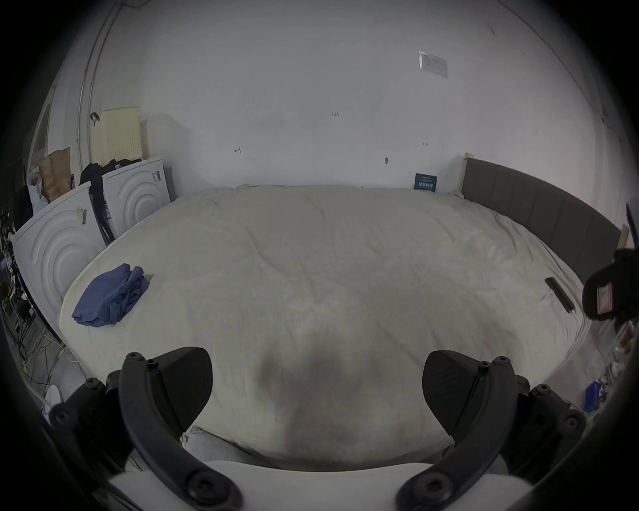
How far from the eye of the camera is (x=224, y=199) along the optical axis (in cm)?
85.5

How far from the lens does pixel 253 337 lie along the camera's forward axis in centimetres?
25.2

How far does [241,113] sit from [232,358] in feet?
4.37

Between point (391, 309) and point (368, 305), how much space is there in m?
0.04

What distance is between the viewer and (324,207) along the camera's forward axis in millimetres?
710

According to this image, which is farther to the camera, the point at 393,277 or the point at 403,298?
the point at 393,277

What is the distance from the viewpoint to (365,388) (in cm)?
19.3

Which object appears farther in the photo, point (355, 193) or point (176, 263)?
point (355, 193)

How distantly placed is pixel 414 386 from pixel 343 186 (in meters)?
1.04

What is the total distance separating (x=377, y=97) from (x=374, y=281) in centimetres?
117.4

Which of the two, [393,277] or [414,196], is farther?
[414,196]

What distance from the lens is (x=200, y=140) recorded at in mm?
1001

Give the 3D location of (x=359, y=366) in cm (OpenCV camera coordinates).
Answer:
(5.2, 14.5, 21.8)

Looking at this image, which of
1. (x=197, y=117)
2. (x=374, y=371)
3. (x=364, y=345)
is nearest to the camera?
(x=374, y=371)

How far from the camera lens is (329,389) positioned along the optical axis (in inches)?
7.64

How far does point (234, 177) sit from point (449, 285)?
1.34 meters

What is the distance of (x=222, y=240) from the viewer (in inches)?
19.07

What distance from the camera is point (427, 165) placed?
106.7 cm

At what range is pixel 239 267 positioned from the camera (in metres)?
0.39

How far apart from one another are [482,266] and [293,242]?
0.52 m

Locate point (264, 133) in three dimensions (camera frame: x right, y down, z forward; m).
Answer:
(-0.350, -0.784, 1.007)

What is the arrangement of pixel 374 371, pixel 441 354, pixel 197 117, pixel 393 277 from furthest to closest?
pixel 197 117 > pixel 393 277 > pixel 374 371 > pixel 441 354

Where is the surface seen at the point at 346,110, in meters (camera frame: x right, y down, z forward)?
(0.164, -0.888, 0.923)
